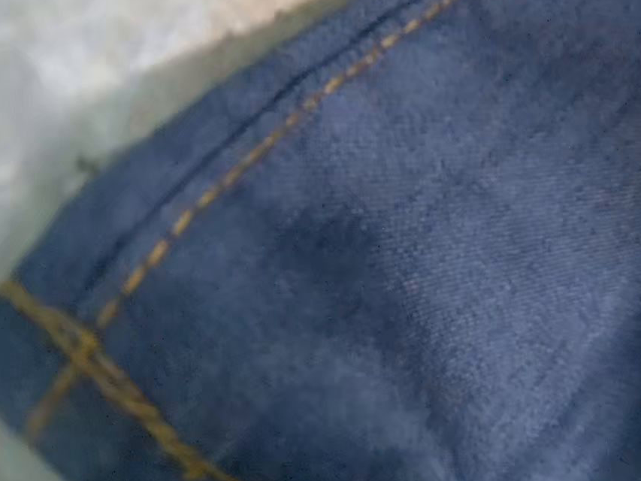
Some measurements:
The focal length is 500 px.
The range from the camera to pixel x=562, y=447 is 0.096 m.
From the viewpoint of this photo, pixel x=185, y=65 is 0.081 m away.
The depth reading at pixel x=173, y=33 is 0.081 m.
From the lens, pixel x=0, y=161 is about 0.076 m away.
